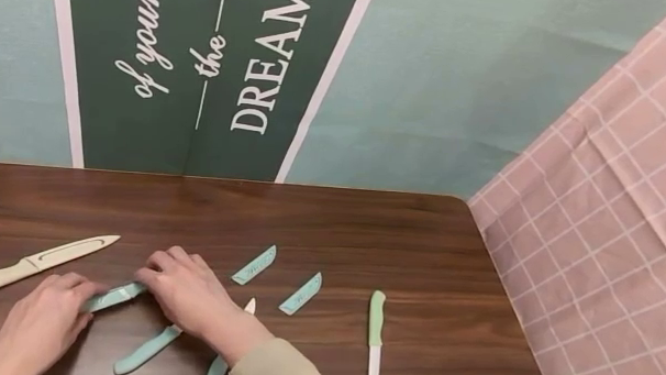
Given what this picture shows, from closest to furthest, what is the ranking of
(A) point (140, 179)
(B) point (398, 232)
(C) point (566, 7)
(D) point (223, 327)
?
(D) point (223, 327) < (C) point (566, 7) < (A) point (140, 179) < (B) point (398, 232)

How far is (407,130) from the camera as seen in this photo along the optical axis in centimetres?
77.2

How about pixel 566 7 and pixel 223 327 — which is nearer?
pixel 223 327

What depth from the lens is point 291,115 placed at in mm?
685

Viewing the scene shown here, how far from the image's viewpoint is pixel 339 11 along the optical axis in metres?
0.559

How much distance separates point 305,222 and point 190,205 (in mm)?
177

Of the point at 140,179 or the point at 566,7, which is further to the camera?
the point at 140,179

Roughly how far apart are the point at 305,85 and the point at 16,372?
469 millimetres

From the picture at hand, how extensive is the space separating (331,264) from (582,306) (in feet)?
1.052

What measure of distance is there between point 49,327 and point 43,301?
0.033 metres

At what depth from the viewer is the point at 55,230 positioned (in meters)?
0.627

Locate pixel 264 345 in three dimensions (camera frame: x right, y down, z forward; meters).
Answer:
(-0.067, 0.172, 0.499)

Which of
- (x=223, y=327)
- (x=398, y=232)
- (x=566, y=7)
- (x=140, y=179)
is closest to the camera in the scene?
(x=223, y=327)

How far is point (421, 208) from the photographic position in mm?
872

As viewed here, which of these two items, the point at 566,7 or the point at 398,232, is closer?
the point at 566,7

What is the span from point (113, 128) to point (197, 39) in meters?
0.203

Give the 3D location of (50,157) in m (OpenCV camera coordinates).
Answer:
(-0.401, -0.048, 0.664)

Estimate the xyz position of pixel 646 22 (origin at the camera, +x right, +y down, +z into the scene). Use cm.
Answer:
(34.7, -20.7, 64.5)

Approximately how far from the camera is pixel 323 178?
0.828 m

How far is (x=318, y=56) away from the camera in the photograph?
60.7cm

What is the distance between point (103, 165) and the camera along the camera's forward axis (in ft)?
2.327

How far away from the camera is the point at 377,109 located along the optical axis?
2.350ft

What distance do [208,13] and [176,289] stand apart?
0.326 metres
